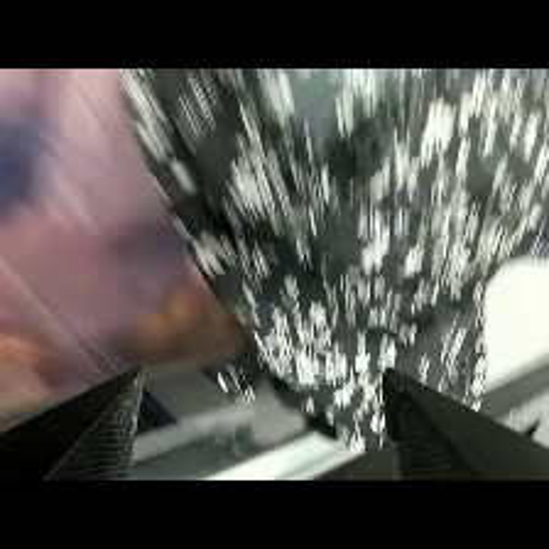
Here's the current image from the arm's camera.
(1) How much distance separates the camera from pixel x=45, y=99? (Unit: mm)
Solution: approx. 165mm
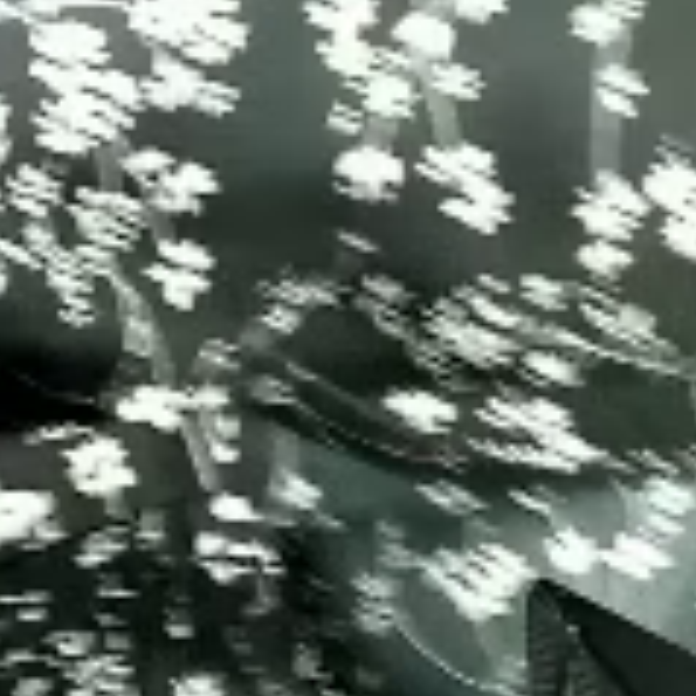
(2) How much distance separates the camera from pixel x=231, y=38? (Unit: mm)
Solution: approx. 195mm
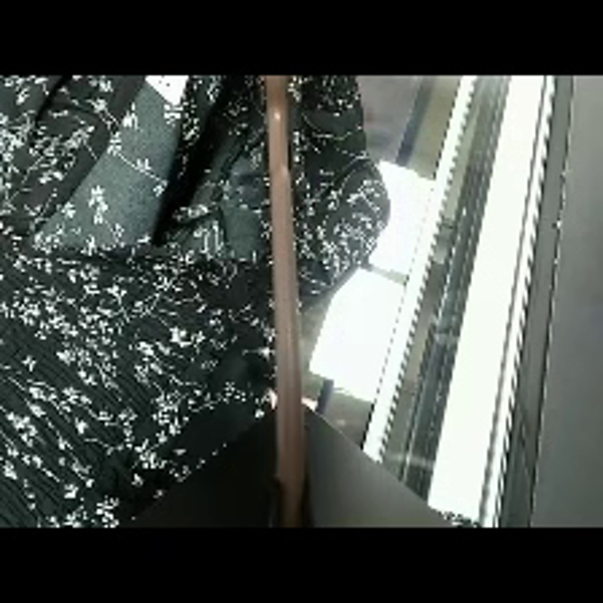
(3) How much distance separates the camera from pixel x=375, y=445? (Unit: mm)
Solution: approx. 370mm
